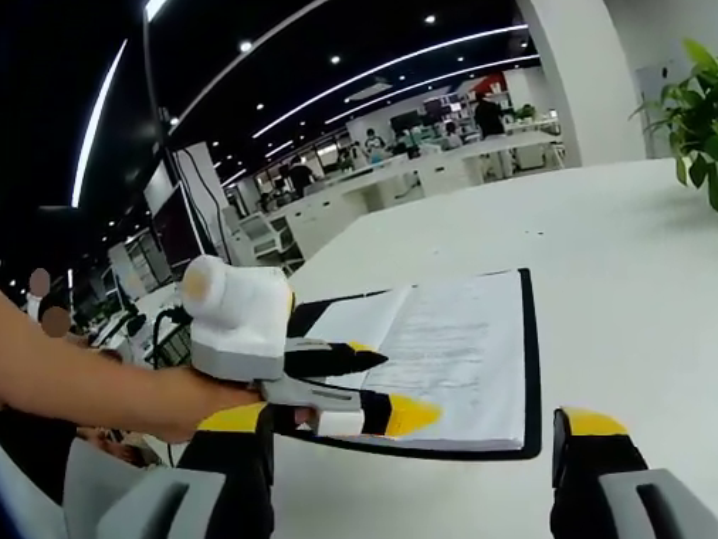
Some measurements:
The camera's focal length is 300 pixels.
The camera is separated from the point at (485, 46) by 463 centimeters.
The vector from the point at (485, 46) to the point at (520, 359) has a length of 695 centimeters.
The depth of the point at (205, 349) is 16 centimeters.
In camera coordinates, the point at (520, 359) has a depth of 26 centimeters.
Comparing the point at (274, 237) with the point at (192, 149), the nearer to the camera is the point at (274, 237).
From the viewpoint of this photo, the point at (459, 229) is 71 centimeters away.
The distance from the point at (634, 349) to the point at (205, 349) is 37 centimeters.
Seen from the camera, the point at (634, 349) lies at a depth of 20 centimeters.
